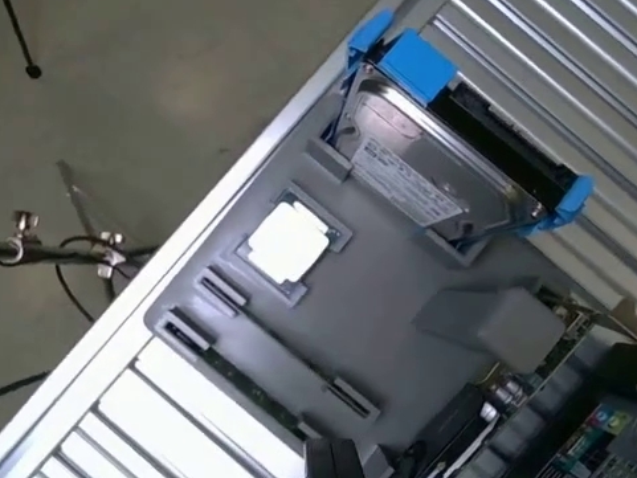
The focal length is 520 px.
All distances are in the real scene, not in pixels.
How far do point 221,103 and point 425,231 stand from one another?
3.321 feet

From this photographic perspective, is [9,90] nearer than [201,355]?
No

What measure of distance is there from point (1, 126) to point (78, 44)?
0.27 meters

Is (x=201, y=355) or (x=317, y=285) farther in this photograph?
(x=317, y=285)

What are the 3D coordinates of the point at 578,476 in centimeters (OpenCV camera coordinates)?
(15.5, 14.2, 31.2)

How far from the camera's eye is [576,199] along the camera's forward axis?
206 millimetres

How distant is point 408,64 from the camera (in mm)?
212

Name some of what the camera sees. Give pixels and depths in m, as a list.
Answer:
- slatted table (170, 445): 0.343 m
- hard drive (423, 160): 0.247 m
- ram (241, 380): 0.334 m
- pale square chip (289, 242): 0.344 m

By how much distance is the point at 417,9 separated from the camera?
38.4cm

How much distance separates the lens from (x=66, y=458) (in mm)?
338

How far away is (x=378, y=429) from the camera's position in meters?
0.35

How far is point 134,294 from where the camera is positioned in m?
0.35

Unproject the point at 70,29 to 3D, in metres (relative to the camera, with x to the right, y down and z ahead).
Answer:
(-0.601, -0.508, 1.242)

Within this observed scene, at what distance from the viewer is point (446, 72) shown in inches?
8.38

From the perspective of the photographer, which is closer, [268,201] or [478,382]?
[478,382]

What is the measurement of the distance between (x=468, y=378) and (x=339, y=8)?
3.717 ft

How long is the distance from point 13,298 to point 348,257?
1090 millimetres

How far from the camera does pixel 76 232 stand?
46.62 inches
